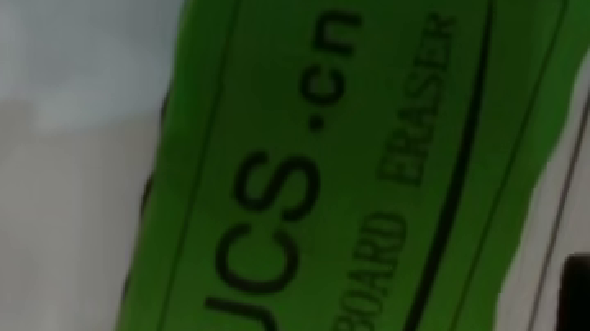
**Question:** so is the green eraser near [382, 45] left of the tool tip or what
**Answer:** no

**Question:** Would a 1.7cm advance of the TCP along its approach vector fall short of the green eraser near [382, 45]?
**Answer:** yes

